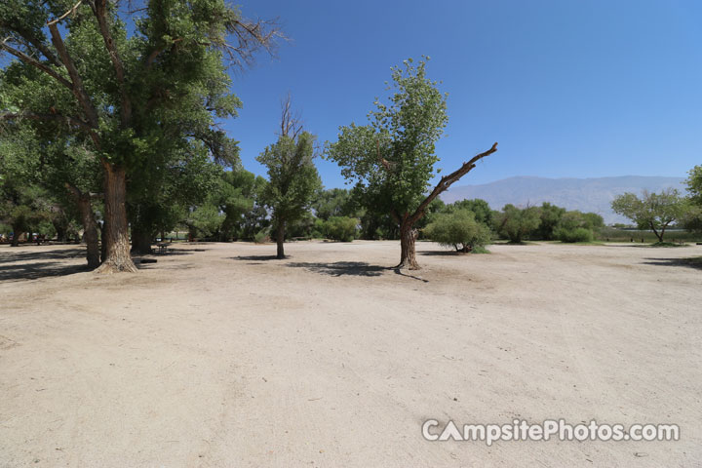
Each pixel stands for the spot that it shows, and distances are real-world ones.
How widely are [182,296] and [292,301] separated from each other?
2.77 metres

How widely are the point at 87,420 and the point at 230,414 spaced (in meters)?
1.16

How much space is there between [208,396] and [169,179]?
15817mm

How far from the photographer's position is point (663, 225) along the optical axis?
116 ft

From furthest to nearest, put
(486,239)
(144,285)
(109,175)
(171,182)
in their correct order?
(486,239) → (171,182) → (109,175) → (144,285)

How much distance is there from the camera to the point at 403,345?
4434 mm

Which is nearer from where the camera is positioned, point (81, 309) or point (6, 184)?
point (81, 309)

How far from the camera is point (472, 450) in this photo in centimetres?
233

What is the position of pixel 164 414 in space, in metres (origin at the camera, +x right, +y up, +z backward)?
(-1.65, -1.60, -2.59)

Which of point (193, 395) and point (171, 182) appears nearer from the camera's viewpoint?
point (193, 395)

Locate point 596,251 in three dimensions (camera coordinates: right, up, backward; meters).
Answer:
(21.16, -1.47, -25.31)

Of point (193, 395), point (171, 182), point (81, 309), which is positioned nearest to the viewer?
point (193, 395)

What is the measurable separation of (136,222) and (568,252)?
3240 cm

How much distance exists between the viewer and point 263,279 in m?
10.3

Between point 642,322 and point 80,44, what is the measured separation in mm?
19160

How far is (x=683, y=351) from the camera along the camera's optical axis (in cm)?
434

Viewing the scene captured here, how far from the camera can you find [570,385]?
3.35 metres

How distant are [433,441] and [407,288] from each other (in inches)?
271

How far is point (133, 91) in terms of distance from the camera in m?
10.5

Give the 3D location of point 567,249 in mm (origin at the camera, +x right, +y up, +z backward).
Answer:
(20781, -1448, -28094)

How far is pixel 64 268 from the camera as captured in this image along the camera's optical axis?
12195 mm

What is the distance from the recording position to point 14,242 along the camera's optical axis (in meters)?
29.8

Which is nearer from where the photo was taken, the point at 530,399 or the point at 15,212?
the point at 530,399
